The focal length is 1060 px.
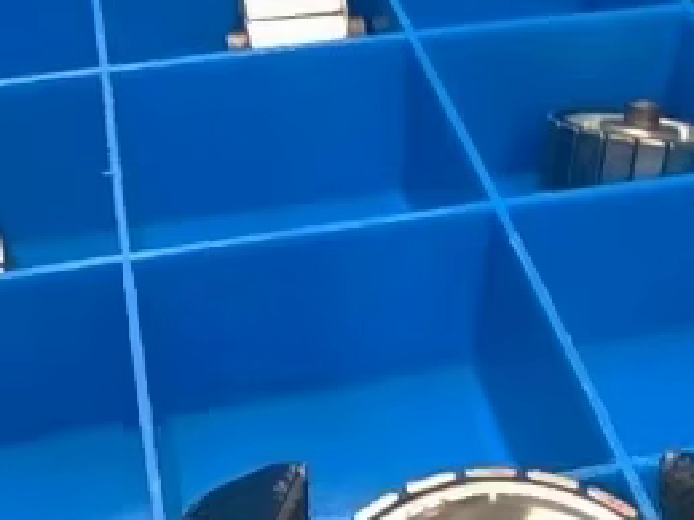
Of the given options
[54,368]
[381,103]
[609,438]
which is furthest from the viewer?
[381,103]

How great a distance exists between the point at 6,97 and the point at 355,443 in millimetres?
80

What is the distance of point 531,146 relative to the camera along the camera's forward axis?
205mm

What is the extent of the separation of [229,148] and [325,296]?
1.74 inches

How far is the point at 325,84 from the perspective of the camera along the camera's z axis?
0.188 metres

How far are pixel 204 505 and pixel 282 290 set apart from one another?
2.67 inches

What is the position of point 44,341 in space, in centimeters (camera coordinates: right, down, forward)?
(-4.3, 1.2, 15.2)

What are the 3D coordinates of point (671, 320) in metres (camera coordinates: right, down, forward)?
(0.056, 0.011, 0.182)

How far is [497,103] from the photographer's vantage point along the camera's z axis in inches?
7.81

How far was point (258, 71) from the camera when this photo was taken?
0.184 metres

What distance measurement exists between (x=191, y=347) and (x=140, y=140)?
4.5cm

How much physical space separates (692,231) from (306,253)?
63mm

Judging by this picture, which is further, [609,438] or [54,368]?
[54,368]

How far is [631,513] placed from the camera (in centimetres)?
8.5

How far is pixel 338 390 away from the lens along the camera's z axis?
0.559ft

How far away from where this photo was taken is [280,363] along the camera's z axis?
165 mm

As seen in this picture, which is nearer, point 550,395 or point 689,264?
point 550,395

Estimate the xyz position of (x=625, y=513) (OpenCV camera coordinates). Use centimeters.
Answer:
(2.3, 2.1, 8.5)

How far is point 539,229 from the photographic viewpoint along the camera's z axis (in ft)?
0.529

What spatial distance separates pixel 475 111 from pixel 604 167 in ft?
0.088

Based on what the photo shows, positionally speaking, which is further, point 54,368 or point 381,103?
point 381,103

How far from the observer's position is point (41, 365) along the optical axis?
15.5 centimetres

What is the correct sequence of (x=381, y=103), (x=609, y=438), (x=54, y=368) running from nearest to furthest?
(x=609, y=438), (x=54, y=368), (x=381, y=103)
